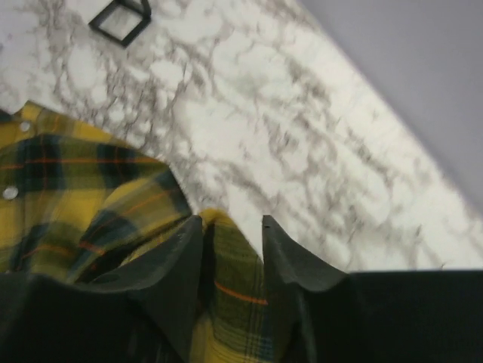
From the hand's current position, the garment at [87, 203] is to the left.
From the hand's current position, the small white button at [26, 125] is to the left.
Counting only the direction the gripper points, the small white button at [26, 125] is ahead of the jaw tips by 22.6 cm.
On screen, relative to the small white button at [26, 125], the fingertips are lower.
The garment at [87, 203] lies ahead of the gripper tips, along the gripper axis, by 13.2 cm.
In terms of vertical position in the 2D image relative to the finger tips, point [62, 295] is further down.
